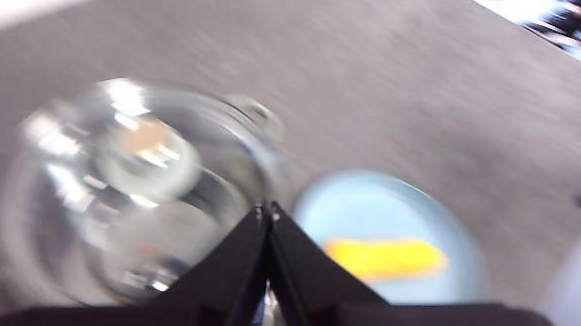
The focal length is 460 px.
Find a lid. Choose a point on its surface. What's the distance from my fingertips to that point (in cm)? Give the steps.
Where the fingertips would meet: pixel (266, 216), depth ≈ 13.3 cm
Lid: pixel (133, 175), depth ≈ 34.9 cm
Forward = object depth − fingertip depth = 34.9 − 13.3 = 21.6 cm
Right of the fingertips ≈ -10.2 cm
Down from the fingertips ≈ 1.2 cm
Distance = √(forward² + right² + down²) = √(21.6² + (-10.2)² + 1.2²) = 23.9 cm
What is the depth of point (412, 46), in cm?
80.6
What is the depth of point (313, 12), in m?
0.837
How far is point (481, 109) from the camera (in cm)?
71.8
